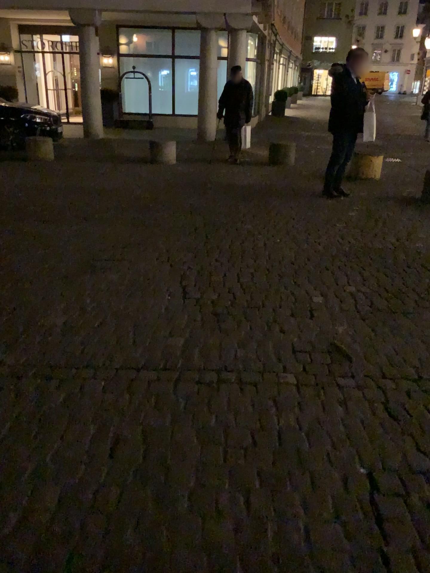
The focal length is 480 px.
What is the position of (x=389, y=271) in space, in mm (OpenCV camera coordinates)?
(1334, -71, 3619)

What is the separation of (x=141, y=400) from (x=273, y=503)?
0.73 meters

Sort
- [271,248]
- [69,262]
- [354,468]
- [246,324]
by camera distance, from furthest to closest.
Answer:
[271,248] → [69,262] → [246,324] → [354,468]

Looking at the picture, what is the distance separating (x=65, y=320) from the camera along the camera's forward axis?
270 centimetres

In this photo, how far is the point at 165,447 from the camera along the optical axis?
1.77m

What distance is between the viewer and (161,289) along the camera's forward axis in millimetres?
3182

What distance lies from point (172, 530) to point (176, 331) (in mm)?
1289

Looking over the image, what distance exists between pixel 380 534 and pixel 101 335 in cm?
164

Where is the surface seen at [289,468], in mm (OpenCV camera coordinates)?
(265, 665, 1688)

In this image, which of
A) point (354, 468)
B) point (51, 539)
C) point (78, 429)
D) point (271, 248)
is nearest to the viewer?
point (51, 539)

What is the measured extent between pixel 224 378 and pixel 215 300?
892 millimetres

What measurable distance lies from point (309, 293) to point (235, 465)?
66.9 inches

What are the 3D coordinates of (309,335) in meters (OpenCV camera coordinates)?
(0.53, 0.31, 2.64)

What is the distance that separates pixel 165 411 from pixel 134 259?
192cm

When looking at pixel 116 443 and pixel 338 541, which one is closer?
pixel 338 541

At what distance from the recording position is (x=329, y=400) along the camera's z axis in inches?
81.7

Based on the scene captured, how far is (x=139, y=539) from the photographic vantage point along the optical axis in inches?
55.1

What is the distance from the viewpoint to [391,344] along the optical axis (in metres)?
2.58

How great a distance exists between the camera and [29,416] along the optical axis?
1902mm

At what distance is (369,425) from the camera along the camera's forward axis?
1924mm

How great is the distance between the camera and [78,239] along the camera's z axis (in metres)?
4.16

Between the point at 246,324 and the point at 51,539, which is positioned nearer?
the point at 51,539
